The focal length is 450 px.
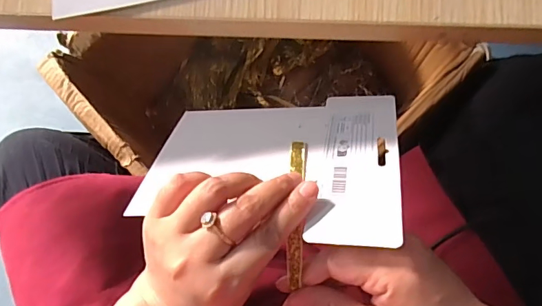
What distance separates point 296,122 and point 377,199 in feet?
0.348

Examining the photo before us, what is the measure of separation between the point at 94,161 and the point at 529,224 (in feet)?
1.498

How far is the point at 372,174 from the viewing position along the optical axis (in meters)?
0.293

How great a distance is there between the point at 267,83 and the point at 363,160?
28.07 inches

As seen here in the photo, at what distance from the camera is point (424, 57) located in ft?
2.638

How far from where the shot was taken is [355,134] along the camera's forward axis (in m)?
0.329

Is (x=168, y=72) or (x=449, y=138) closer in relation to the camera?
(x=449, y=138)

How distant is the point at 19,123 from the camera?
107.0cm

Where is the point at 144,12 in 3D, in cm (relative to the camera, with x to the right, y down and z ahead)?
(-8.3, -9.3, 29.3)

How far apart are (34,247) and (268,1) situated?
1.100 ft

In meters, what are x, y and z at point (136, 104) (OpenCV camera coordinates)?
(-0.299, -0.107, 0.981)

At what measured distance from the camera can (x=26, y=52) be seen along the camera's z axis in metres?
1.068

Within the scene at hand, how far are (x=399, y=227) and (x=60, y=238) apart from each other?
33.6 centimetres

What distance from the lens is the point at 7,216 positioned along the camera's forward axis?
452 millimetres

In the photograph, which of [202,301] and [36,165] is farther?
[36,165]

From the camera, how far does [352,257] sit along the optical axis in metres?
0.260

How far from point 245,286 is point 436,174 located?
0.323 meters

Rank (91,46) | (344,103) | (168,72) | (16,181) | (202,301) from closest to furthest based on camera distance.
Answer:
(202,301)
(344,103)
(16,181)
(91,46)
(168,72)

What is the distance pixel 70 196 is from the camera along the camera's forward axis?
1.486ft

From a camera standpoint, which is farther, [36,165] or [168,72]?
[168,72]

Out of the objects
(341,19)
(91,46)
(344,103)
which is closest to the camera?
(341,19)

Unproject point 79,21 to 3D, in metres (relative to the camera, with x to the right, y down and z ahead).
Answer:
(-0.128, -0.088, 0.295)

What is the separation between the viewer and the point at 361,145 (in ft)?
1.042
